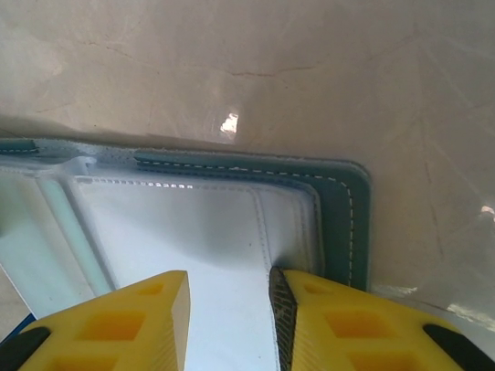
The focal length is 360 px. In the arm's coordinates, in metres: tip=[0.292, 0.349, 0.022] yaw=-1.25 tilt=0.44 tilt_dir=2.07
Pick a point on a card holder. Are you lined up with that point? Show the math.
Card holder: pixel (195, 216)
Where the gripper would land: (238, 279)
Error right in the image ~ -0.012 m
Error up in the image ~ 0.018 m
Image right, in the arm's axes = (cos(yaw), sin(yaw)) = (cos(-1.25), sin(-1.25)) = (0.315, -0.949)
Image up, in the arm's axes = (-sin(yaw), cos(yaw)) = (0.949, 0.315)
Move = error right * image right + error up * image up = -0.012 * (0.315, -0.949) + 0.018 * (0.949, 0.315) = (0.013, 0.017) m
New position = tip + move = (0.292, 0.349) + (0.013, 0.017) = (0.305, 0.366) m
Length of the move = sqrt(0.013**2 + 0.017**2) = 0.021 m
Lined up (within 0.02 m)? 0.021 >= 0.02, so no
